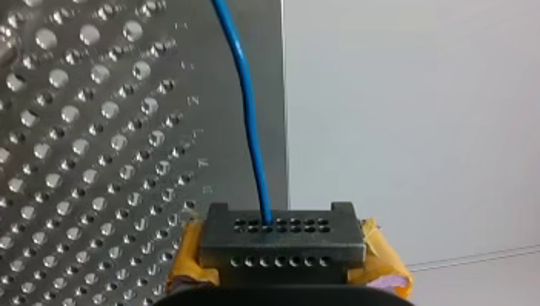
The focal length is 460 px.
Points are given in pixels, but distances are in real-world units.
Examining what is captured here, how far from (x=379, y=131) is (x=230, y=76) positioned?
0.91 m

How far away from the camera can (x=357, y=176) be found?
3.807 ft

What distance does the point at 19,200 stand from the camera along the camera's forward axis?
0.863 feet

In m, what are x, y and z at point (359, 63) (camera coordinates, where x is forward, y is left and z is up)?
(1.012, -0.193, 0.193)

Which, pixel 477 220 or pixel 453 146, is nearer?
pixel 453 146

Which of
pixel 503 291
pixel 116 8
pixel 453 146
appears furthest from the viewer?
pixel 503 291

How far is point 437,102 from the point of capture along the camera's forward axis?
42.71 inches

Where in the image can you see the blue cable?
(248,113)

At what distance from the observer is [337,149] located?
1114 millimetres

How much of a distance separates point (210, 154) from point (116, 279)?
0.375 feet

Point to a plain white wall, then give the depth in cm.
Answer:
[437,113], 110.1 cm

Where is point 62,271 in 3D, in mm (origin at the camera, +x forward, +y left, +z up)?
(295, 133, -76)

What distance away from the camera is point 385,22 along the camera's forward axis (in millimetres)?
976

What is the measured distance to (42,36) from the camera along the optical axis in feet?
0.72

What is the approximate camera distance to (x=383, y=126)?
109.8cm

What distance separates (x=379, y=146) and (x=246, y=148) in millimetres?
901

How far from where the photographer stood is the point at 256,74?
0.799 ft

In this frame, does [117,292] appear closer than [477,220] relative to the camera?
Yes

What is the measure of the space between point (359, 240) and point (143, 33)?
0.526 ft
